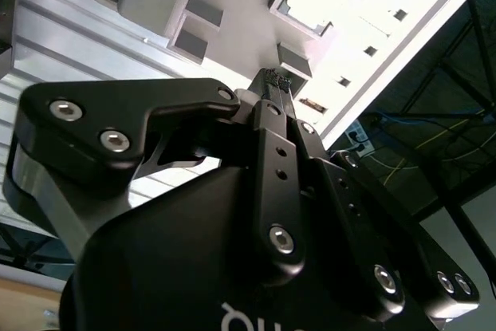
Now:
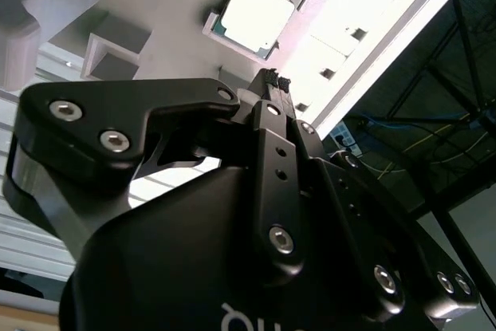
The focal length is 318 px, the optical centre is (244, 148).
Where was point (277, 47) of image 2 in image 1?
[331, 25]
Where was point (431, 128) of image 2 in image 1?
[446, 124]
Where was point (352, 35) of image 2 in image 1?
[394, 16]
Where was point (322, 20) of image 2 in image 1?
[370, 2]
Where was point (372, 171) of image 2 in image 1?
[381, 168]
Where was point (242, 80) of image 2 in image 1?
[298, 56]
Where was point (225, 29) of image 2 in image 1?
[289, 8]
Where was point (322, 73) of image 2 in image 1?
[366, 51]
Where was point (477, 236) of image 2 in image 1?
[490, 230]
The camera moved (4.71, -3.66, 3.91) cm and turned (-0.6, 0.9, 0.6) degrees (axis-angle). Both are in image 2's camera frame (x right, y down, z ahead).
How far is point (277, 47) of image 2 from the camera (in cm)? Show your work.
In image 1: (331, 25)
Lens distortion: small
Corrected for the turn = (331, 25) rotated by (0.6, -0.9, -0.6) degrees = (325, 21)
Disparity in x = 325 − 277 = 48 px
Pixels from centre = 325 − 244 = 81 px
Depth = (focal length × move right − pixels from centre × move ahead) / disparity = (318 × 4.71 − 81 × 3.91) / 48 = (1497.78 − 316.71) / 48 = 1181.07 / 48 = 24.6 cm
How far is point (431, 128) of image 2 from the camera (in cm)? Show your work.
In image 1: (446, 124)
Lens distortion: small
Corrected for the turn = (446, 124) rotated by (0.6, -0.9, -0.6) degrees = (439, 119)
Disparity in y = 119 − 128 = -9 px, too small to triangulate
Estimated depth ≈ 130.7 cm
